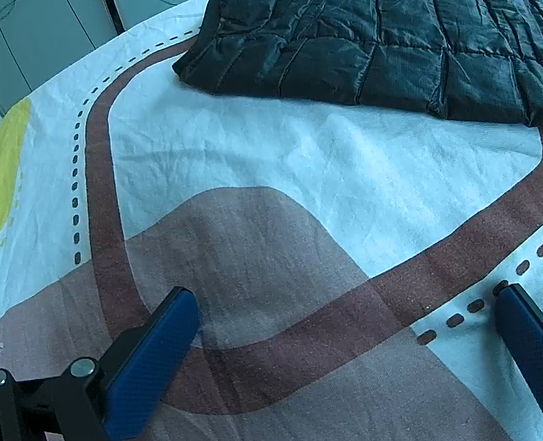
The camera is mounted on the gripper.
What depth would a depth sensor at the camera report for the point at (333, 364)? About 9.5 centimetres
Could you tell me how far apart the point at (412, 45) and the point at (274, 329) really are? About 15.3 centimetres
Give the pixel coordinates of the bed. (324, 175)
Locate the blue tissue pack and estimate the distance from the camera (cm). I can't see the blue tissue pack here.
